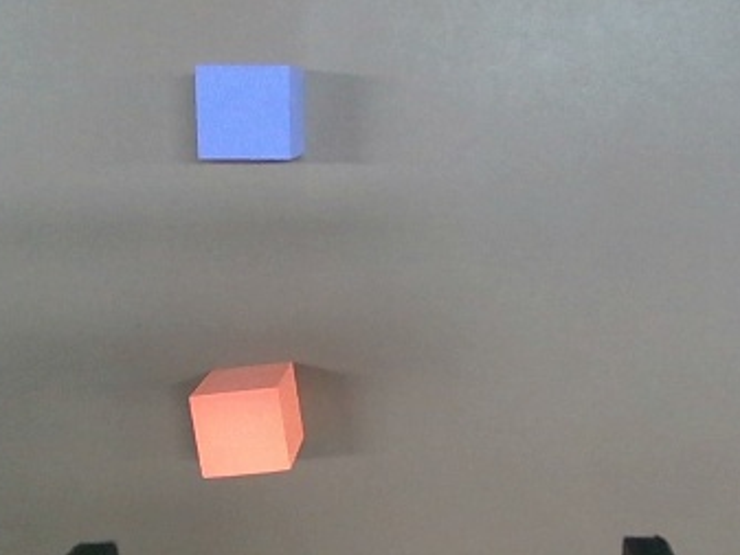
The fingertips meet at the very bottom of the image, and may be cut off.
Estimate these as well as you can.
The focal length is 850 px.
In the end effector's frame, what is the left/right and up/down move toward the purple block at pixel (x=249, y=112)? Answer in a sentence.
Aligning the claw with the purple block at pixel (x=249, y=112) in the gripper's frame takes 3.9 inches to the left and 3.9 inches up.

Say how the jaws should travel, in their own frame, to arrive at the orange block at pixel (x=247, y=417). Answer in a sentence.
The hand-frame displacement from the fingertips to the orange block at pixel (x=247, y=417) is 4.3 inches to the left, 4.2 inches down and 16.0 inches forward.

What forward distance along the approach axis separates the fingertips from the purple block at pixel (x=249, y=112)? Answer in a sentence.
The along-axis distance from the fingertips to the purple block at pixel (x=249, y=112) works out to 15.4 inches.

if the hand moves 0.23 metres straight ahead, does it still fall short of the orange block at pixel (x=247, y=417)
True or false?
True

